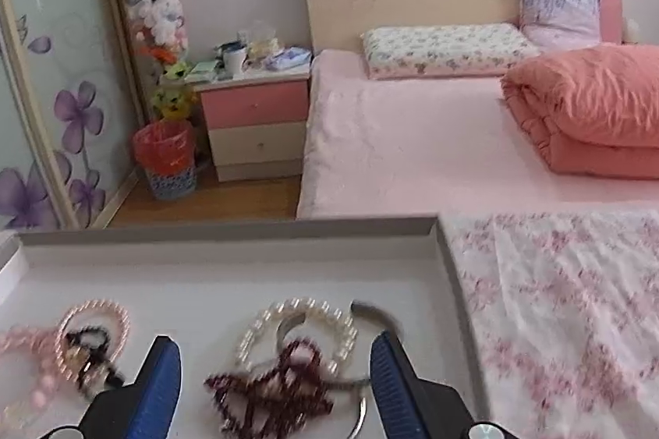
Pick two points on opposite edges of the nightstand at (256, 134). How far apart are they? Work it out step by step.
Physical span ≈ 45.4 cm
Endpoints: (252, 70), (260, 178)
Span in the image = √((260 - 252)² + (178 - 70)²) = 108 px
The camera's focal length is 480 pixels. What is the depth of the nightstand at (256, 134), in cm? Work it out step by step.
Distance from the camera = focal length × physical span / span in the image = 480 × 45.4 / 108 = 201.8 cm
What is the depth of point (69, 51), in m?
1.652
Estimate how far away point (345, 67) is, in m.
1.757
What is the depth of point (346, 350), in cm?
24.1
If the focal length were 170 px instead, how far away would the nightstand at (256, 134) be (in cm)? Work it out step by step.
Distance from the camera = focal length × physical span / span in the image = 170 × 45.4 / 108 = 71.5 cm
